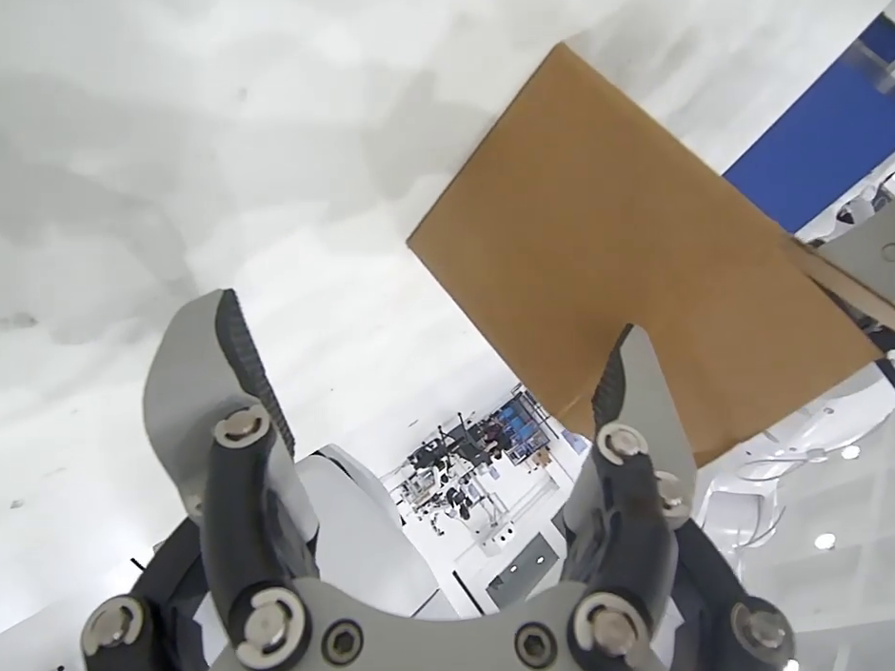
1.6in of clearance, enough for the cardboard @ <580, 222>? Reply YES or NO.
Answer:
NO.
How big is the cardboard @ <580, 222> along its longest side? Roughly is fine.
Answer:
Around 5in long.
